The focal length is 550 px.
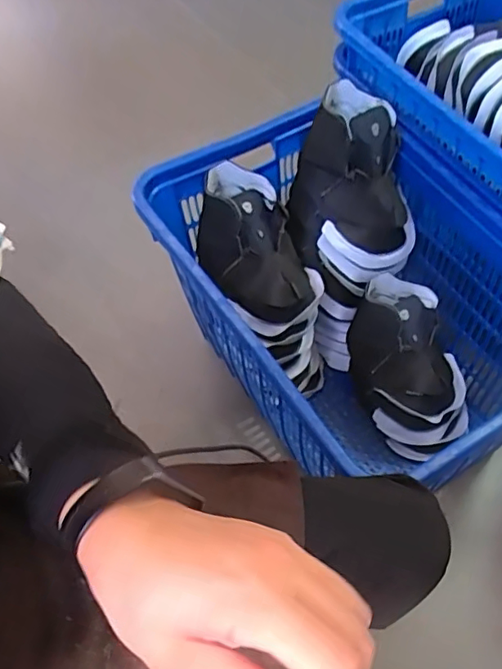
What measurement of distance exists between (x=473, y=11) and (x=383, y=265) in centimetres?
73.2

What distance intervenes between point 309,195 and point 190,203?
0.773 ft

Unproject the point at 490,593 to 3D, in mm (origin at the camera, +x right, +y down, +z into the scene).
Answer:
(461, 494, 924)

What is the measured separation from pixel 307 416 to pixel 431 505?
0.769 ft

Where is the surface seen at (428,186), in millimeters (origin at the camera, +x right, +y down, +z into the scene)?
(346, -258, 1110)

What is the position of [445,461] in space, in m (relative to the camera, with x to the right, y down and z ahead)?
(0.265, 0.174, 0.696)

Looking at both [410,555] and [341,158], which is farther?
[341,158]

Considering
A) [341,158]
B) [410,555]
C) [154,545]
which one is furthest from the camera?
[341,158]

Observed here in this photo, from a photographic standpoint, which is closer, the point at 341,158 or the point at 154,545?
the point at 154,545

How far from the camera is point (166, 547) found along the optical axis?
22.5cm

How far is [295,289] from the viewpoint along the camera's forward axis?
1045mm

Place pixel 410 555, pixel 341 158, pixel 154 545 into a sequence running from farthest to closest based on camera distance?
pixel 341 158, pixel 410 555, pixel 154 545

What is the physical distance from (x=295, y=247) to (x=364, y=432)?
0.40 metres

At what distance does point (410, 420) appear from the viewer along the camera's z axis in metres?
1.08

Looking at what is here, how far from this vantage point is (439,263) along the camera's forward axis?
1.19 metres

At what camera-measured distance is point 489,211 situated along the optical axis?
39.13 inches

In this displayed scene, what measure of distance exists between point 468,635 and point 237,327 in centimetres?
70.3

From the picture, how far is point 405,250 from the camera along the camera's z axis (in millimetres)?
1138

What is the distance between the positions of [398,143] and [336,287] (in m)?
0.27

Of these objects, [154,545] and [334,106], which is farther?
[334,106]

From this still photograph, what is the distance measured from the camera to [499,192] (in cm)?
101.6

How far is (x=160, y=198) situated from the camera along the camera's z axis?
113.0 cm

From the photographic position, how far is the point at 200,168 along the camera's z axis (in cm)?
113.2
